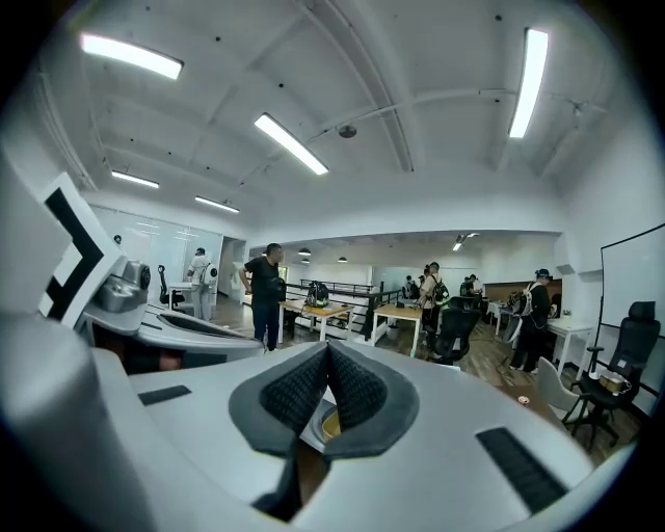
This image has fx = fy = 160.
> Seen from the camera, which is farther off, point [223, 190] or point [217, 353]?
point [223, 190]
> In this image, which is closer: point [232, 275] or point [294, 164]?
point [294, 164]
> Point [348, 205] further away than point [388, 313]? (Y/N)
Y
